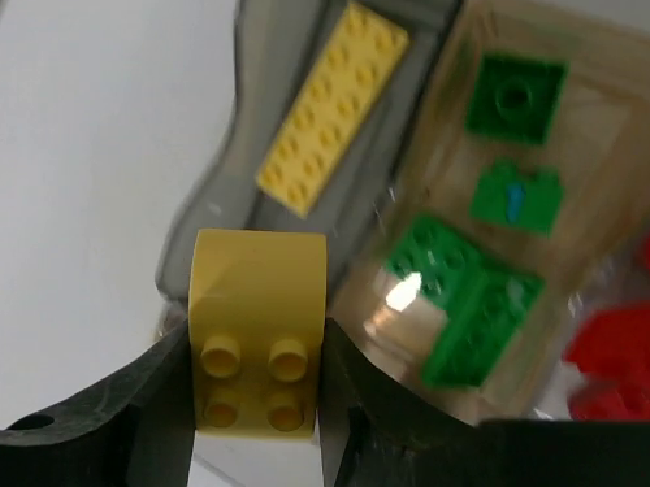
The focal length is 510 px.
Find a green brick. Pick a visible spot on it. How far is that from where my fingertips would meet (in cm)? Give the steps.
Where the fingertips would meet: pixel (258, 330), depth: about 14.9 cm
Green brick: pixel (514, 105), depth: about 20.5 cm
Ahead = object depth - fingertip depth = 20.5 - 14.9 = 5.6 cm
Right of the fingertips: about 10.1 cm
Down from the fingertips: about -8.4 cm
Distance = sqrt(ahead^2 + right^2 + down^2) = sqrt(5.6^2 + 10.1^2 + (-8.4)^2) = 14.3 cm
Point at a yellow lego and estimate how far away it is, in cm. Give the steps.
Pixel: (259, 282)
Edges: (251, 435), (260, 231)
Span in pixels = sqrt((260 - 251)^2 + (435 - 231)^2) = 204 px
Physical span: about 5.3 cm
Depth = focal length * physical span / span in pixels = 510 * 5.3 / 204 = 13.2 cm
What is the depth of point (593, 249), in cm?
21.9
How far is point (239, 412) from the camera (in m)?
0.13
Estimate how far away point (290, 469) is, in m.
0.31
